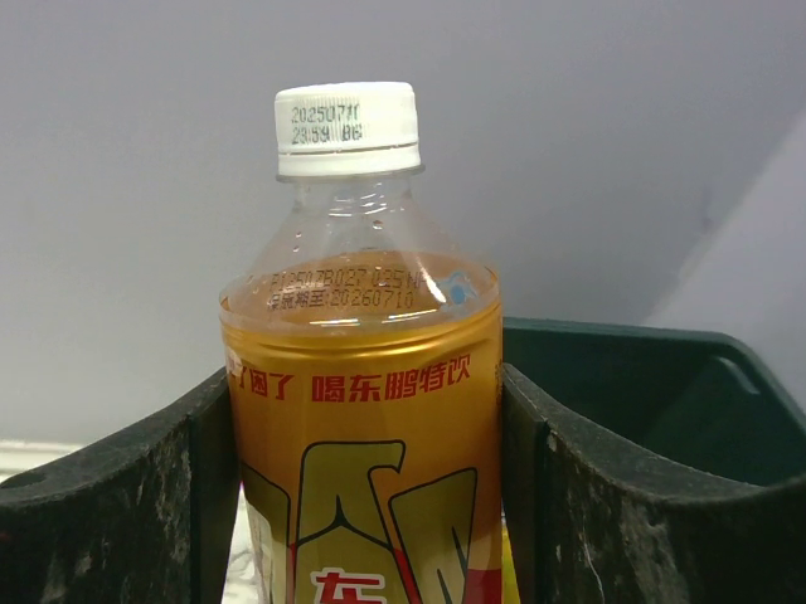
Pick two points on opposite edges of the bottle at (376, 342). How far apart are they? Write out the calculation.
Physical size ≈ 5.8 cm
Edges: (224, 343), (500, 342)
Apparent size = √((500 − 224)² + (343 − 342)²) = 276 px
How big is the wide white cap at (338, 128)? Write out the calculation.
Physical size ≈ 2.9 cm
Edges: (277, 133), (415, 124)
Apparent size = √((415 − 277)² + (133 − 124)²) = 138 px
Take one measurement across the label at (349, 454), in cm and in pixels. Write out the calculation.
Physical size ≈ 5.7 cm
Edges: (241, 455), (499, 454)
Apparent size = √((499 − 241)² + (455 − 454)²) = 258 px
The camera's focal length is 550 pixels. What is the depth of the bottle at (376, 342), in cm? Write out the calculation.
Depth = focal length × physical size / apparent size = 550 × 5.8 / 276 = 11.6 cm
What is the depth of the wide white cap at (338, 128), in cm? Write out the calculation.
Depth = focal length × physical size / apparent size = 550 × 2.9 / 138 = 11.6 cm
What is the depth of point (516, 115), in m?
0.376
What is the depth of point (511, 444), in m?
0.121
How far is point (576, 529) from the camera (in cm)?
8.1
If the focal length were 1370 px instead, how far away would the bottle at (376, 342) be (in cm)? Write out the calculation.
Depth = focal length × physical size / apparent size = 1370 × 5.8 / 276 = 28.8 cm
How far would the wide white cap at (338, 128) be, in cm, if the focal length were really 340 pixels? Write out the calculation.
Depth = focal length × physical size / apparent size = 340 × 2.9 / 138 = 7.1 cm
